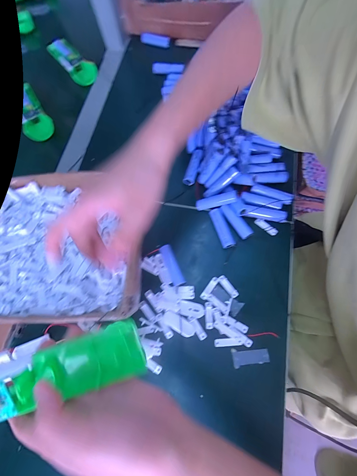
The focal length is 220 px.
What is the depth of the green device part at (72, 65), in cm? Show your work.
Opposite edges: (53, 41), (94, 82)
Real size ≈ 13.1 cm
Size in the image = sqrt((94 - 53)^2 + (82 - 41)^2) = 58 px
Distance from the camera = focal length * real size / size in the image = 220 * 13.1 / 58 = 49.7 cm
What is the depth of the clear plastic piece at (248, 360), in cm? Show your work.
Opposite edges: (232, 359), (268, 353)
Real size ≈ 5.1 cm
Size in the image = sqrt((268 - 232)^2 + (359 - 353)^2) = 36 px
Distance from the camera = focal length * real size / size in the image = 220 * 5.1 / 36 = 31.2 cm
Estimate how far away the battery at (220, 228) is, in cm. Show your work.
Opposite edges: (213, 209), (230, 247)
Real size ≈ 6.8 cm
Size in the image = sqrt((230 - 213)^2 + (247 - 209)^2) = 42 px
Distance from the camera = focal length * real size / size in the image = 220 * 6.8 / 42 = 35.6 cm
